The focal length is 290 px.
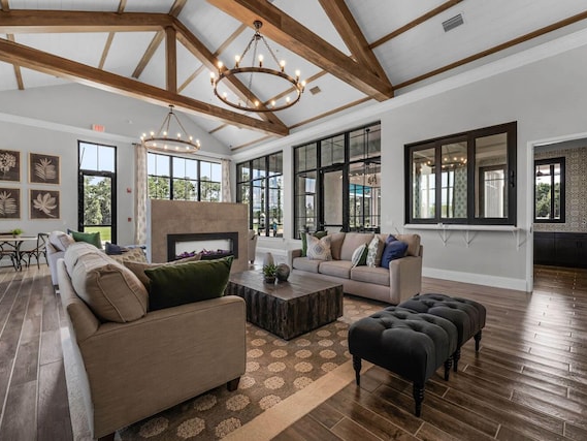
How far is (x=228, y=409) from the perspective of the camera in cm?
175

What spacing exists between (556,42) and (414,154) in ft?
8.06

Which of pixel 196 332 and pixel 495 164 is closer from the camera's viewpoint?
pixel 196 332

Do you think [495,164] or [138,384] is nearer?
[138,384]

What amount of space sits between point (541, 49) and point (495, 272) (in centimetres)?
337

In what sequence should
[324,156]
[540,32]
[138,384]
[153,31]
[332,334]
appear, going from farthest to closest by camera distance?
[324,156] → [153,31] → [540,32] → [332,334] → [138,384]

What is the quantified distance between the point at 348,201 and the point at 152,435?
6189mm

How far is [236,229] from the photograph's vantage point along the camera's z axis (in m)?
6.29

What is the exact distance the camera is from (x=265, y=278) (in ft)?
11.0

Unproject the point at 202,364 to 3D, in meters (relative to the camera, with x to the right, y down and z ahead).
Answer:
(-0.54, 0.86, 1.74)

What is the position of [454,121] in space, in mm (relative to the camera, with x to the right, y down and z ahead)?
(2859, -1760, 5197)

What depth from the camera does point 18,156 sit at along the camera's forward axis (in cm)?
688

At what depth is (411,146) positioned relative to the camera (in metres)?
5.85

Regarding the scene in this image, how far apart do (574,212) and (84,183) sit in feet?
39.9

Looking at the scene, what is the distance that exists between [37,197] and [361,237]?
25.5 feet

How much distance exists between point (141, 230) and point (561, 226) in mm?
10812

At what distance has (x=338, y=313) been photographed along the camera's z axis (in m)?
3.22

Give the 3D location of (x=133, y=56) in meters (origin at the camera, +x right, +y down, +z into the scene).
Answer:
(-3.87, -3.97, 7.06)

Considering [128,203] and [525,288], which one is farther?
[128,203]

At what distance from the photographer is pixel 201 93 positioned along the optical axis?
820 cm

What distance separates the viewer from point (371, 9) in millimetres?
4698

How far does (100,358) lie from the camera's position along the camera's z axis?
4.56 feet

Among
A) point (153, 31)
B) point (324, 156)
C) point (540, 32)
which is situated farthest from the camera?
point (324, 156)
